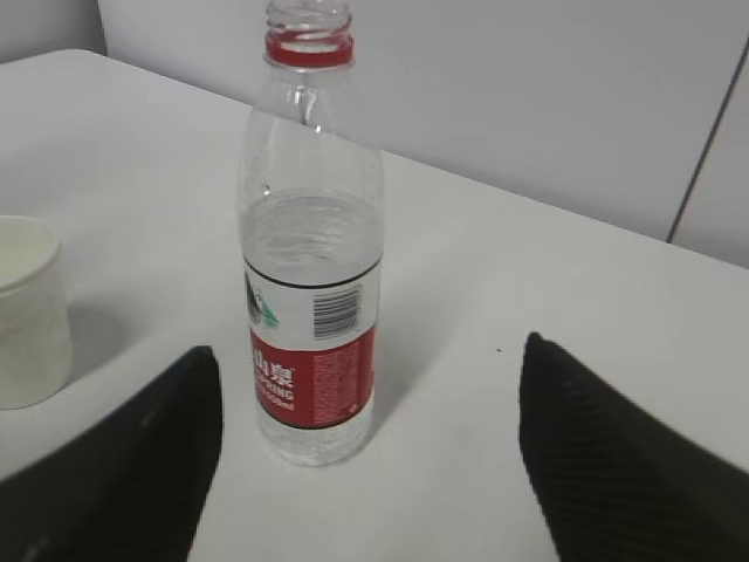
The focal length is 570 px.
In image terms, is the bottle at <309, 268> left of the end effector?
yep
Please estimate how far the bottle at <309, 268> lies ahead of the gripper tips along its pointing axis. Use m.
0.104
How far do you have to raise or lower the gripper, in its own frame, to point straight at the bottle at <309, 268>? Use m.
down 0.023
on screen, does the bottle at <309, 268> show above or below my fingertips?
above
